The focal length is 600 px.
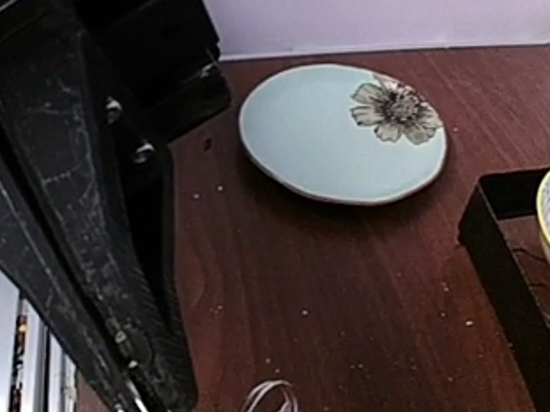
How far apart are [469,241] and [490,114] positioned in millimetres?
209

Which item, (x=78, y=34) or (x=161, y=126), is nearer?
(x=78, y=34)

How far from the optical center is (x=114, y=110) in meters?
0.125

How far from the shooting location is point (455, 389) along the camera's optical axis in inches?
15.55

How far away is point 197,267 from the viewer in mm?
454

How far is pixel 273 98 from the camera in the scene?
1.907 feet

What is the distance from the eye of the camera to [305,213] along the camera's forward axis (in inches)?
19.68

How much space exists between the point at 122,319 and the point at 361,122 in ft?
1.627

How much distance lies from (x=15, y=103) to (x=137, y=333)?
0.049 meters

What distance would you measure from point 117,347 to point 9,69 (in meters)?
0.057

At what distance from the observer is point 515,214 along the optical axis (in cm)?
47.7

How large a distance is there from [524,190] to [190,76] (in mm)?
377

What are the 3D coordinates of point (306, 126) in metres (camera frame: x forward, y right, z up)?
(0.568, 0.031, 0.075)

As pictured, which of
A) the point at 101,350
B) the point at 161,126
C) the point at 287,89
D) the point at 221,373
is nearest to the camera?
the point at 101,350

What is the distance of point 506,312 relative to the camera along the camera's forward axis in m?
0.413

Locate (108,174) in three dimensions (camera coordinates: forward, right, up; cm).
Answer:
(10.7, -3.1, 0.6)

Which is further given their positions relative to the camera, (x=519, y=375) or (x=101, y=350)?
(x=519, y=375)

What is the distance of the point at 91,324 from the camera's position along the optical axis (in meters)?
0.103

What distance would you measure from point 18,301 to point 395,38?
576 mm

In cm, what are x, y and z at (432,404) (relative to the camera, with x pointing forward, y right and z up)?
(38.7, 10.9, -13.4)

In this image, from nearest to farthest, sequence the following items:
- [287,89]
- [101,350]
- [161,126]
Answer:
[101,350] → [161,126] → [287,89]

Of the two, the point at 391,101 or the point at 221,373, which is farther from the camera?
the point at 391,101

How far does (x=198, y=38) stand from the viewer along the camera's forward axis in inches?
5.77
